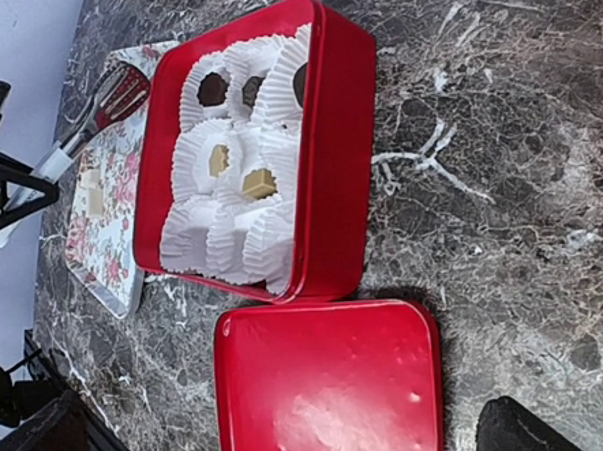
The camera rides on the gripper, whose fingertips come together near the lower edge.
### Tell me whether the jaws would still fall short of the lid at <330, 384> once pushed 300 millimetres along their axis. Return a boolean.
false

### Is the brown chocolate at <213, 87> on the left or right of the gripper as seen in the photo?
left

### Does the end effector have to travel left to line up with the lid at <330, 384>? Return a boolean.
false

### How much more forward travel do the fingers need to be level with the brown chocolate at <213, 87> in millimeters?
325 millimetres

